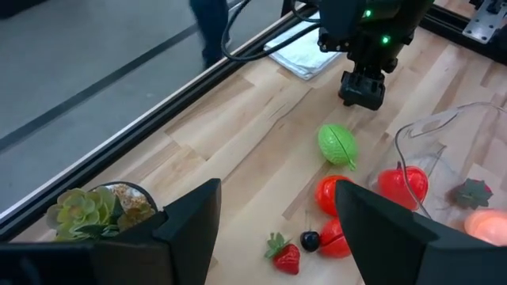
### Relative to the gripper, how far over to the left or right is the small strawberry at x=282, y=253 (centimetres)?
Right 2.0 cm

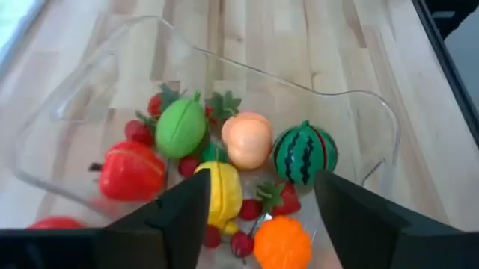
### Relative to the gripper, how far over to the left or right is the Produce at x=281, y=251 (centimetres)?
Right 2.3 cm

